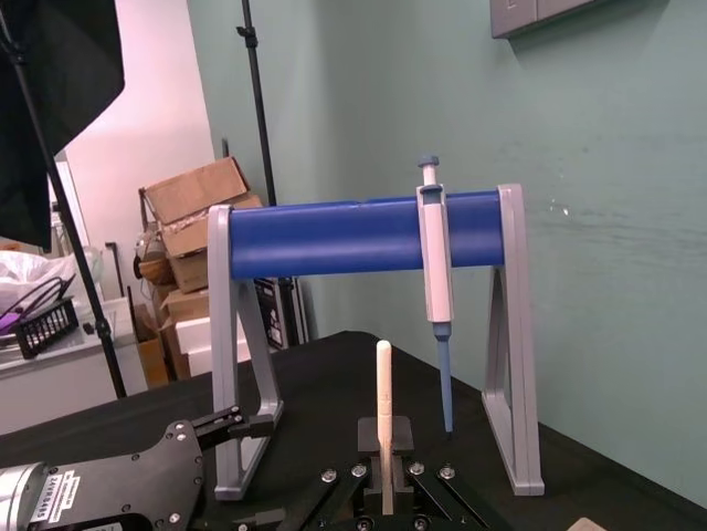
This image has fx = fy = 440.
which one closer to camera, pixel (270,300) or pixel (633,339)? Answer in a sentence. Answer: Pixel (633,339) sits closer.
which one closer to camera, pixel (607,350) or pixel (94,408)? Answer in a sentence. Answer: Pixel (94,408) sits closer.
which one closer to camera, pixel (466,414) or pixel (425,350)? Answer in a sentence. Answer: Pixel (466,414) sits closer.
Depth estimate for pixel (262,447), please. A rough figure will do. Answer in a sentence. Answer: It's about 48cm away.
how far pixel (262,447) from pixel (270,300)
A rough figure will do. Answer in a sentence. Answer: They're about 121cm apart.
